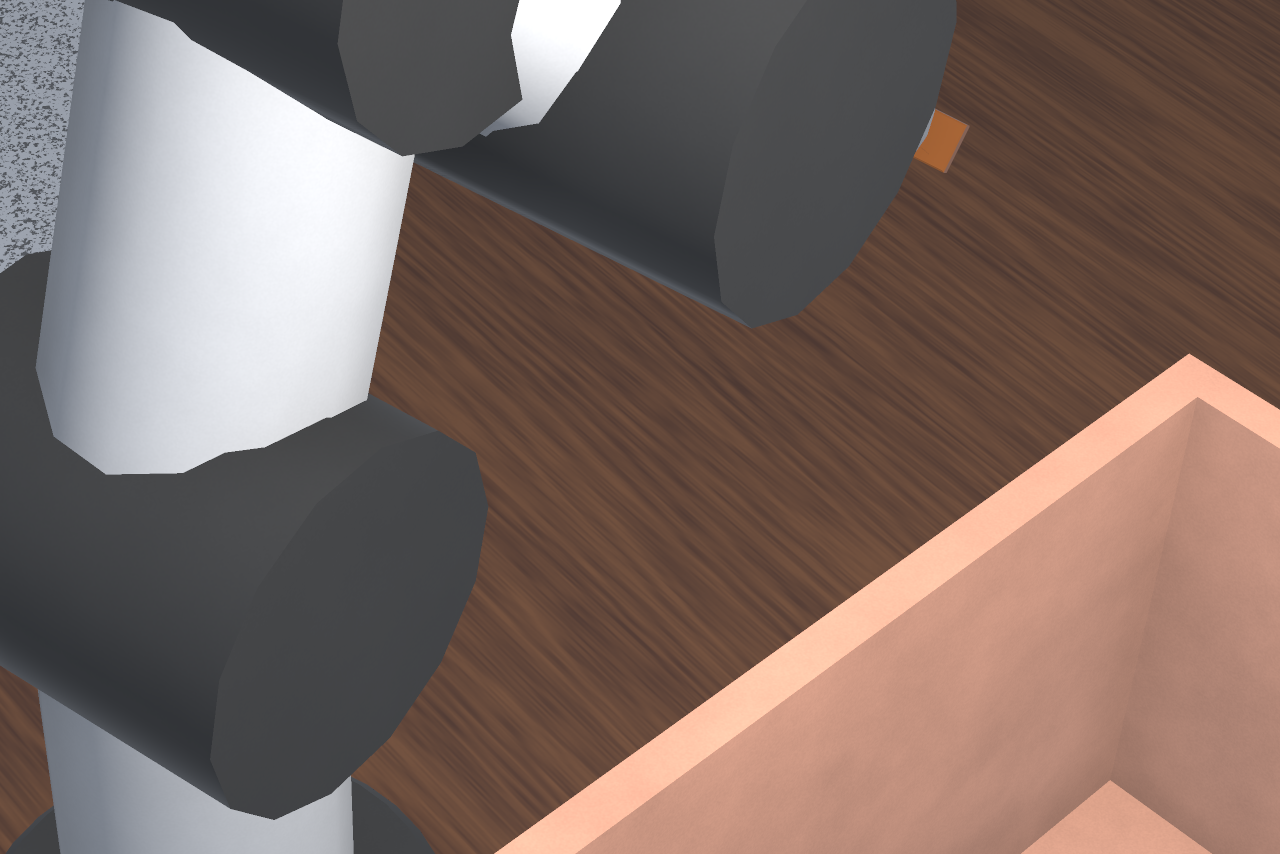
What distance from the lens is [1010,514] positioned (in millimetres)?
816

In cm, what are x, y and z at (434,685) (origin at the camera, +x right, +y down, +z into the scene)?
(-6.8, 8.5, 98.9)

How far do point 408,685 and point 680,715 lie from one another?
0.222 meters

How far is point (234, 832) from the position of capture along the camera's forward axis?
784 mm

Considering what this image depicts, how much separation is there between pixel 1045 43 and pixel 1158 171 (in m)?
0.094

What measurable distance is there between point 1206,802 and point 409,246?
15.43 inches

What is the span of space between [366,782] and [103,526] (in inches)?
10.55

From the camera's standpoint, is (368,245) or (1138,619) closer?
(368,245)

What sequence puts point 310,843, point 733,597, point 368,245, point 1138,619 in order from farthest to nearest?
point 733,597 → point 1138,619 → point 310,843 → point 368,245

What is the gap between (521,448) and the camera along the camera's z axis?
3.528 feet

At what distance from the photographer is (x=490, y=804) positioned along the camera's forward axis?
3.127 ft

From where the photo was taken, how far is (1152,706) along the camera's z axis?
93.5 centimetres

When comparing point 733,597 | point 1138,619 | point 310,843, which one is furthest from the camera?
point 733,597

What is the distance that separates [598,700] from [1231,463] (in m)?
0.238

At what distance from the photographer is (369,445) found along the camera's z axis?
27.96 inches

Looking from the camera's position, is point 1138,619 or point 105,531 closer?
point 105,531

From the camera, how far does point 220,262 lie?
0.681 meters

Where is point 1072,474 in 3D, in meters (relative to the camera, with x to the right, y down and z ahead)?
(0.120, 0.013, 0.829)

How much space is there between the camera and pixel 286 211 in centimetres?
67.8

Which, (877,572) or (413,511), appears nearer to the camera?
(413,511)

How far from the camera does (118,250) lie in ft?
2.256

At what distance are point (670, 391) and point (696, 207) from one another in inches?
16.48

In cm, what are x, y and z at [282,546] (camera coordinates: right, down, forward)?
(-8.3, 2.8, 69.3)
